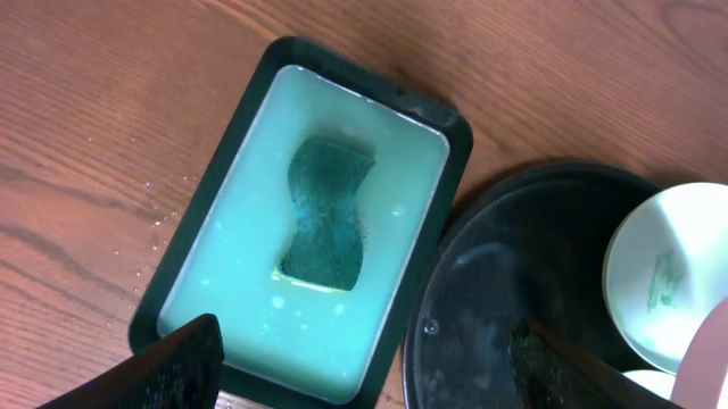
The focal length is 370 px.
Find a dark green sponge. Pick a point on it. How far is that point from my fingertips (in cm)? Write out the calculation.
Where the fingertips would meet: pixel (363, 335), depth ≈ 9.5 cm
Dark green sponge: pixel (330, 166), depth ≈ 30.6 cm
Forward = object depth − fingertip depth = 30.6 − 9.5 = 21.1 cm
Right of the fingertips ≈ -2.9 cm
Down from the fingertips ≈ -6.6 cm
Distance = √(forward² + right² + down²) = √(21.1² + (-2.9)² + (-6.6)²) = 22.3 cm
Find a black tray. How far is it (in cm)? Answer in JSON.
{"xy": [521, 250], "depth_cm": 35.1}
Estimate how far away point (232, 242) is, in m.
0.30
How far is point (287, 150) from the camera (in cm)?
32.0
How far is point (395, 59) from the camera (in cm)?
35.2
